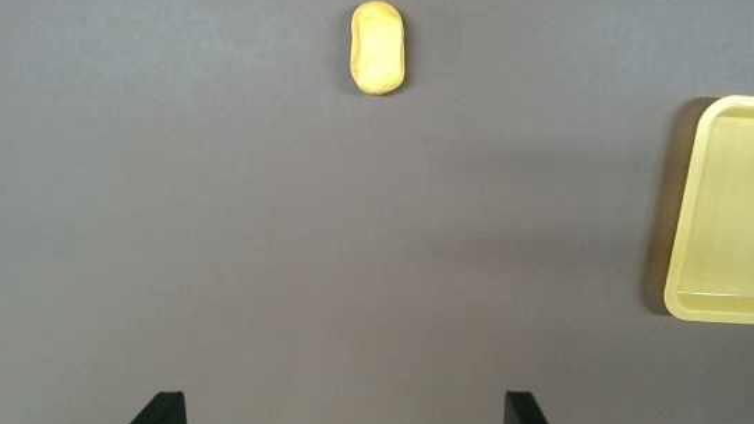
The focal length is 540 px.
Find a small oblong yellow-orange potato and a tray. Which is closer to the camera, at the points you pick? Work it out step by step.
Small oblong yellow-orange potato: at (378, 25), depth ≈ 53.3 cm
Tray: at (746, 258), depth ≈ 63.9 cm
Comparison: 53.3 < 63.9
Answer: small oblong yellow-orange potato
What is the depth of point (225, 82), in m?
0.600
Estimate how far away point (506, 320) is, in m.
0.663
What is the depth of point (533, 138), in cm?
61.0
